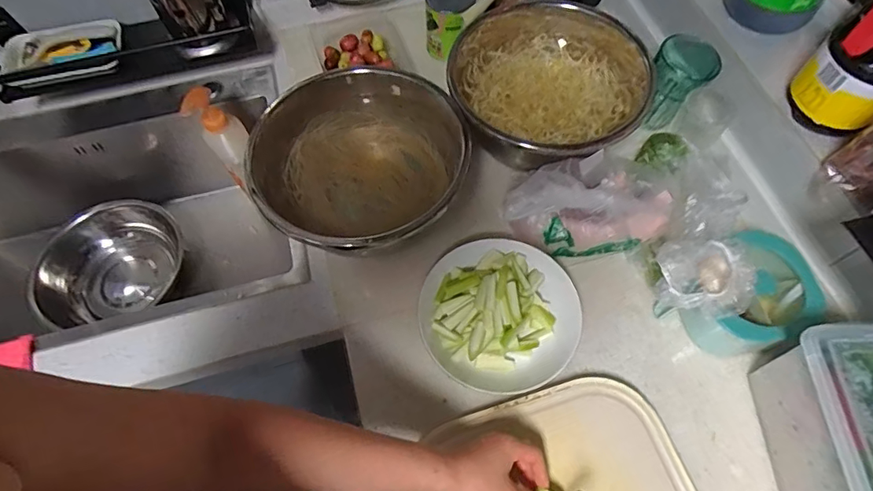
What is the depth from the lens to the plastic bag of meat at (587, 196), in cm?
68.0
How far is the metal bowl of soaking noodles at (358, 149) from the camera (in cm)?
70.8
